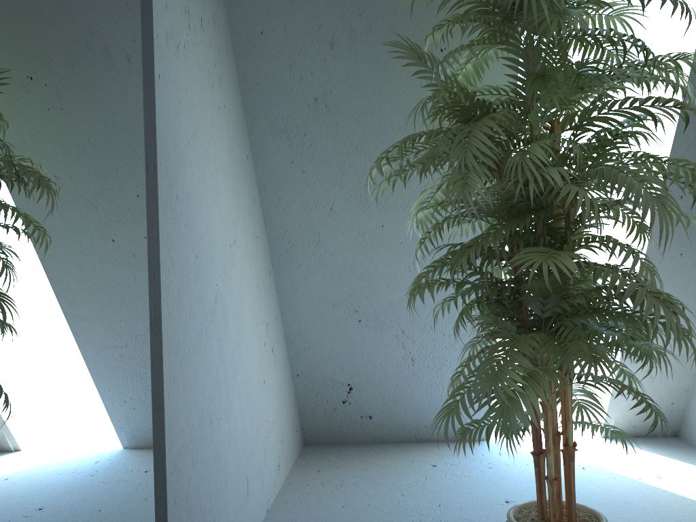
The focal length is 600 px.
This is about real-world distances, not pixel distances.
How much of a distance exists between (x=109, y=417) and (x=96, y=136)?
59 centimetres

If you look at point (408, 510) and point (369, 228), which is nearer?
point (408, 510)

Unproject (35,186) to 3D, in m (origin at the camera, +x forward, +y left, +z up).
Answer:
(1.03, 0.53, 0.13)

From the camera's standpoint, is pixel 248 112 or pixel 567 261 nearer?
pixel 567 261

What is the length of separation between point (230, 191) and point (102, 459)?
1220 millimetres

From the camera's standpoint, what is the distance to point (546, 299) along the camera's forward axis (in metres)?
1.71

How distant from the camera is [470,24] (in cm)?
176

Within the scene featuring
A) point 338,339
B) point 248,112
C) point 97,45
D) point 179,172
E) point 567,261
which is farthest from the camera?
point 338,339

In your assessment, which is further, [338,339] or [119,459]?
[338,339]

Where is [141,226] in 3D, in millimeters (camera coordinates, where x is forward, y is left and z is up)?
(1459, 501, 83)

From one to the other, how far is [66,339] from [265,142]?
5.35 feet

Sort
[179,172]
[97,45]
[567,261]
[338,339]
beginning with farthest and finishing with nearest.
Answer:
[338,339]
[179,172]
[567,261]
[97,45]

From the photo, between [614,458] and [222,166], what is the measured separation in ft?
8.30

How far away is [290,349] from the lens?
3270 mm

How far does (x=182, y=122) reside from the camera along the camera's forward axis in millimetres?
1743

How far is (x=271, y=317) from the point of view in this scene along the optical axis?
289cm

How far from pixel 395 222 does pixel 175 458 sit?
1559 mm

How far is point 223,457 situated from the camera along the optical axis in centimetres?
200

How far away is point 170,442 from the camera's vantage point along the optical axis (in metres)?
1.54

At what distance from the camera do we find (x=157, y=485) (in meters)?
1.49

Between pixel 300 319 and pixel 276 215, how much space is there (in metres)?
0.63

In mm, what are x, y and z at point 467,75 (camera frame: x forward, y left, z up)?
(2118, -419, 653)

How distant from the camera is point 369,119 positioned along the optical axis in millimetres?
2514
